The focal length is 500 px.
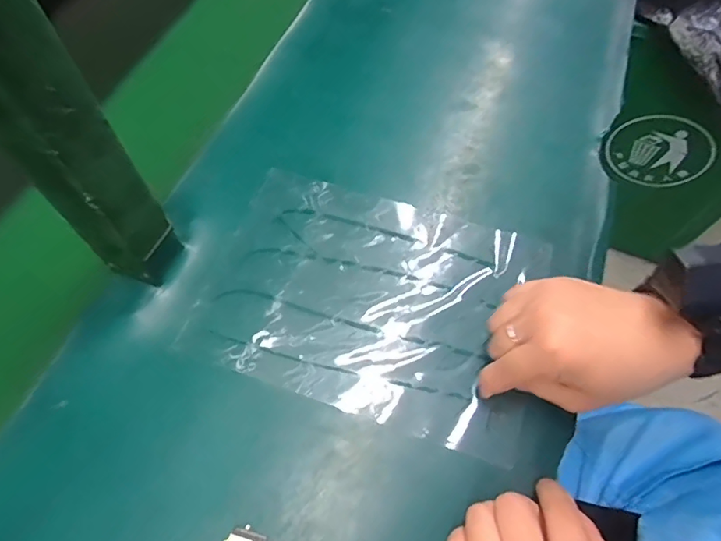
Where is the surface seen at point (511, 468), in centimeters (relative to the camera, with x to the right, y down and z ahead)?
(9.5, 12.5, 31.6)

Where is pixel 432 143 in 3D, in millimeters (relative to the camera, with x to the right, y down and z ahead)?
(67, -118, 459)

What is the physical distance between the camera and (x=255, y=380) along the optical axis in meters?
0.345

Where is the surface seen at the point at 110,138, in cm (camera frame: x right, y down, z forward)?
(-14.5, -7.7, 28.5)

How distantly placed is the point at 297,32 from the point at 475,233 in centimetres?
29.8

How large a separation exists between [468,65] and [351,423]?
37.6 cm

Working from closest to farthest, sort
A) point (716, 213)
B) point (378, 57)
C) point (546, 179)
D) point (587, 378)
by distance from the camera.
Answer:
point (587, 378) < point (546, 179) < point (378, 57) < point (716, 213)

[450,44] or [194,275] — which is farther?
[450,44]

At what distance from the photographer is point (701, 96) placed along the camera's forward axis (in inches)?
30.41

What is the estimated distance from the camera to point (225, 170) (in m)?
0.440

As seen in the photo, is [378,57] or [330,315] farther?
[378,57]

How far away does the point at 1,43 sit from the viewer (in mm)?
207

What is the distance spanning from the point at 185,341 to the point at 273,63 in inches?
11.90

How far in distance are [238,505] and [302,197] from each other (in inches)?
9.48

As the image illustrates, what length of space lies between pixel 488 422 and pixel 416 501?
7.0 centimetres

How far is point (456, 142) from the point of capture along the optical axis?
456 mm

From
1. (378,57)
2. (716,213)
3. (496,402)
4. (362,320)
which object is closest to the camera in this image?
(496,402)

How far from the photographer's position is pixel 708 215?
3.122 feet

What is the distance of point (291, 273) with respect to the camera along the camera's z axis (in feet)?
1.267

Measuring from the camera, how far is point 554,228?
0.408 meters

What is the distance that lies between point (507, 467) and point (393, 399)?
83mm

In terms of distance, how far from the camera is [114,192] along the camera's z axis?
0.304 metres

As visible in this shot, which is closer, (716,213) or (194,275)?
(194,275)
